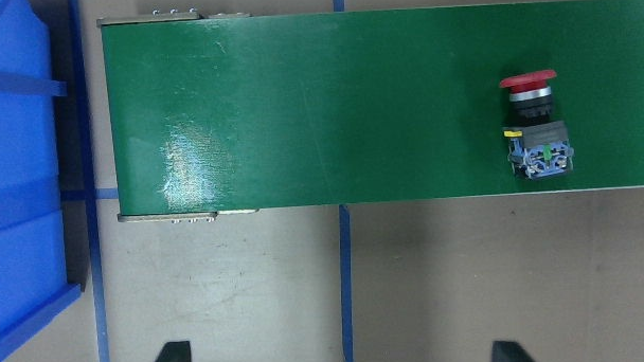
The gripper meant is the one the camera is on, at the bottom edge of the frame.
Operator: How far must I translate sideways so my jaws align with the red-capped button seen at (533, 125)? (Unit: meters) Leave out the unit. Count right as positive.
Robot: 0.158
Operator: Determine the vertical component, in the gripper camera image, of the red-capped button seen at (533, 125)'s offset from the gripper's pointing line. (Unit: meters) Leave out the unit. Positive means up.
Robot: 0.072
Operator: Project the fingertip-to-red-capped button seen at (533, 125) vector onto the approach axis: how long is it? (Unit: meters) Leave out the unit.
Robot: 0.219
